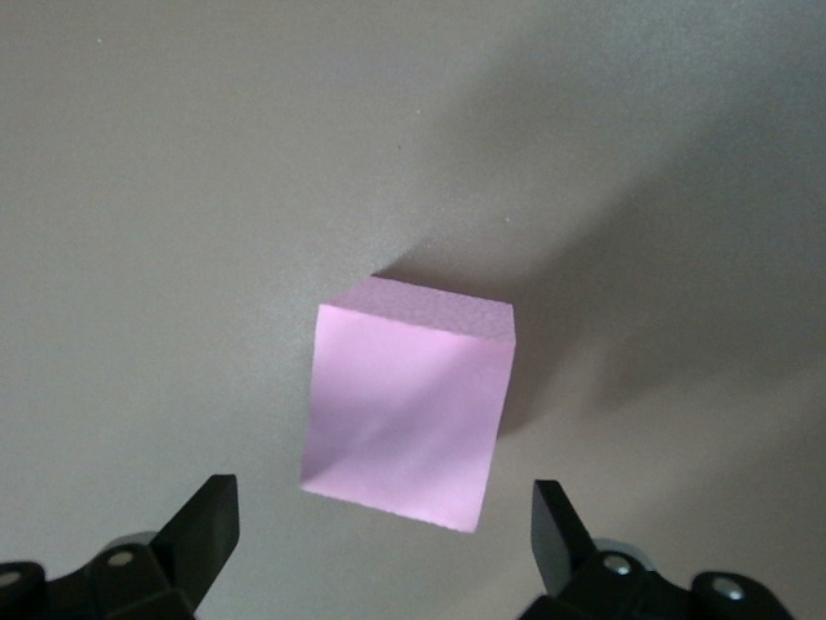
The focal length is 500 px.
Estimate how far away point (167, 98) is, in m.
0.205
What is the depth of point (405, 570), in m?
0.233
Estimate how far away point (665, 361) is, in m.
0.194
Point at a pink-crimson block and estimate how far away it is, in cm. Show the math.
Position in the image: (411, 361)
Edge pixels: (311, 382), (498, 420)
Apparent span = √((498 - 311)² + (420 - 382)²) = 191 px
Real span ≈ 5.9 cm
Distance from the camera = focal length × real span / apparent span = 500 × 5.9 / 191 = 15.4 cm
